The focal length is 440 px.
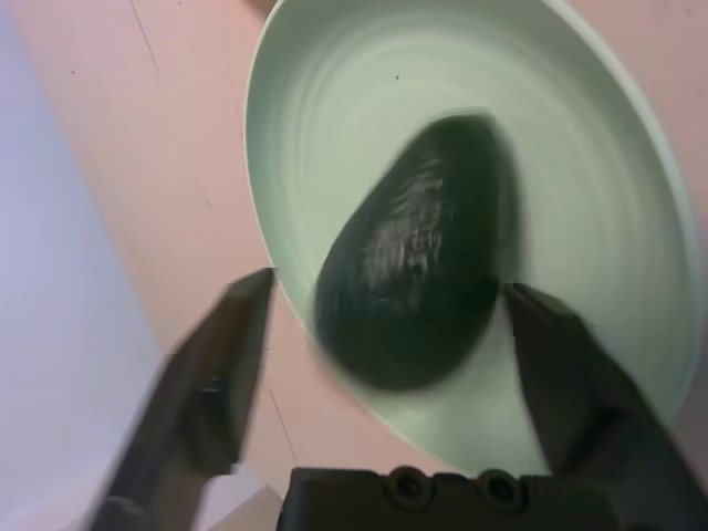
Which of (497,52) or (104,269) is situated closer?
(497,52)

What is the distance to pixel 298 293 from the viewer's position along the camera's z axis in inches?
9.81

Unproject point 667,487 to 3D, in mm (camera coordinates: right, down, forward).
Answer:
(50, 35, 69)

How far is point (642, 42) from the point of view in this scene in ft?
0.316

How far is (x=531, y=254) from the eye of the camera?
0.136 m

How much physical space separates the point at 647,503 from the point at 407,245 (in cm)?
7.0

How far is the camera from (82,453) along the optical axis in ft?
2.178

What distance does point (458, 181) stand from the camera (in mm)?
108

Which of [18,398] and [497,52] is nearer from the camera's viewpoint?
[497,52]

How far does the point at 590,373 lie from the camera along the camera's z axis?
8.4 cm

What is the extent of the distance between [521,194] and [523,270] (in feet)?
0.084

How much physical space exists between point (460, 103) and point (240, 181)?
0.175 metres

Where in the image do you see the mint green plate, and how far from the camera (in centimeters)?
[333, 90], 17.2 centimeters

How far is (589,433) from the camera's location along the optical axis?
0.273ft

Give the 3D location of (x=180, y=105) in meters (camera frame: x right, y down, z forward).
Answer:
(-0.115, -0.107, 0.290)

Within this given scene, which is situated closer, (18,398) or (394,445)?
(394,445)

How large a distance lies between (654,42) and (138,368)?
74.7cm

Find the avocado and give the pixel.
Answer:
(415,267)

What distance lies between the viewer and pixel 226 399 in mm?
85
